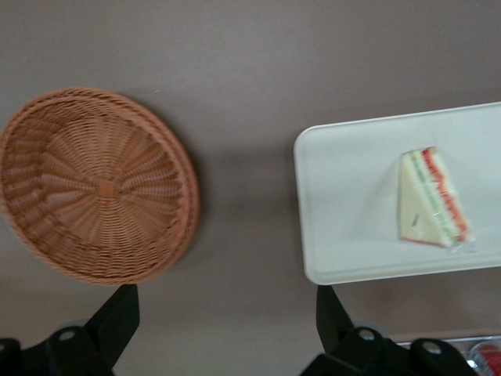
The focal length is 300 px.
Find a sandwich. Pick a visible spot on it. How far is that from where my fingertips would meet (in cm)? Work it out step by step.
Where the fingertips would meet: pixel (230, 289), depth ~ 16.3 cm
Sandwich: pixel (434, 200), depth ~ 40.1 cm
Ahead = object depth - fingertip depth = 40.1 - 16.3 = 23.8 cm
Right of the fingertips ~ 25.3 cm
Down from the fingertips ~ -4.2 cm
Straight-line distance = sqrt(ahead**2 + right**2 + down**2) = sqrt(23.8**2 + 25.3**2 + (-4.2)**2) = 35.0 cm
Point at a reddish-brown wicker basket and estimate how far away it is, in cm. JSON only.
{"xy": [95, 183], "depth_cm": 47.0}
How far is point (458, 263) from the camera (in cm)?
50.2
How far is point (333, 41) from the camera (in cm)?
41.0
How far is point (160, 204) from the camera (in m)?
0.475
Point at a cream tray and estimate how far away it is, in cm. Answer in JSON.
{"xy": [344, 203], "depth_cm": 47.7}
